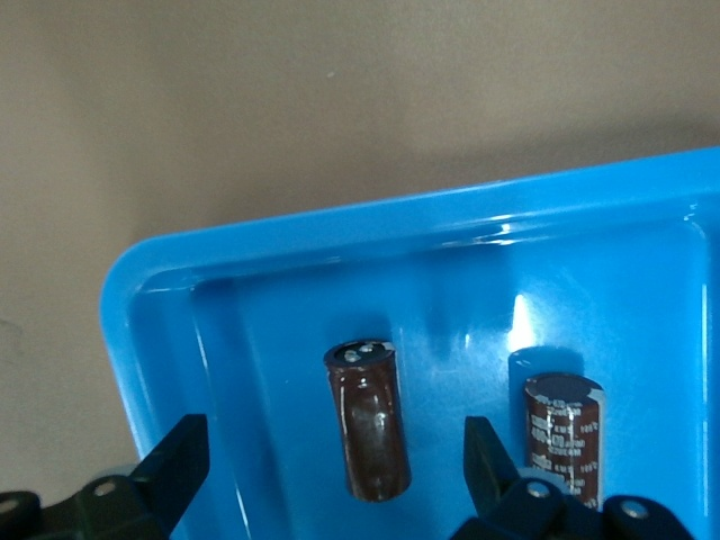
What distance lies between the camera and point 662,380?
17.7 centimetres

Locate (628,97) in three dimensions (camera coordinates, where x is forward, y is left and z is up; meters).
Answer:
(0.159, -0.097, 0.065)

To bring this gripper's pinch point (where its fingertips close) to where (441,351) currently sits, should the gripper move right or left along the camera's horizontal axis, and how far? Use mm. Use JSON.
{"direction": "right", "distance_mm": 44}

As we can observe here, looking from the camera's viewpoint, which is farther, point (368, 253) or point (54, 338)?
point (54, 338)

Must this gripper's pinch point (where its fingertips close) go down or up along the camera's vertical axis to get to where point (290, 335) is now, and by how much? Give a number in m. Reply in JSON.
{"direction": "up", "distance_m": 0.035}

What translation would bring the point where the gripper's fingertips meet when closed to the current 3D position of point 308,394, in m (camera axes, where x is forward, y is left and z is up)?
(0.039, 0.015, 0.006)

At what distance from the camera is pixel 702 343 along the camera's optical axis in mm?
171

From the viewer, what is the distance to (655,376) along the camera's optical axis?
0.177m

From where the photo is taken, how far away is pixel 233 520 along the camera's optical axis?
8.48 inches

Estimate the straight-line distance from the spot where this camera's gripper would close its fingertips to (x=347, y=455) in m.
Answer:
0.014

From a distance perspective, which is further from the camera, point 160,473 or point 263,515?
point 263,515

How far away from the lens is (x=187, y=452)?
134 mm

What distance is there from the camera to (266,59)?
0.176 meters

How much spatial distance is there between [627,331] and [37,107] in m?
0.273

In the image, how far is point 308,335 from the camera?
197 millimetres

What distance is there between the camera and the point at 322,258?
17.7 centimetres

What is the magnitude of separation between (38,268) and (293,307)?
0.132m

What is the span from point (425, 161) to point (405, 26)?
0.051 meters

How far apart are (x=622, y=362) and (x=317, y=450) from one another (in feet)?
0.463

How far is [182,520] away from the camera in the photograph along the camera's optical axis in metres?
0.193

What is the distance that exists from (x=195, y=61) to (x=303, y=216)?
0.088 metres

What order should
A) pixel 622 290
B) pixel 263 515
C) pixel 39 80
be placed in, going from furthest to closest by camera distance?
pixel 263 515 → pixel 39 80 → pixel 622 290

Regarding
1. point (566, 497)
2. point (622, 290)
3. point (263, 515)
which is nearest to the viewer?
point (566, 497)

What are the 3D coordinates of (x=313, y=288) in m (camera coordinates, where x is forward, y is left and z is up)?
(0.191, 0.022, -0.006)

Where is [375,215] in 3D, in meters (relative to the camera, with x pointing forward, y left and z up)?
(0.150, -0.004, 0.020)

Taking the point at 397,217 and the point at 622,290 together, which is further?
the point at 622,290

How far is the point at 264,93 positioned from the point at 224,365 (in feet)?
0.402
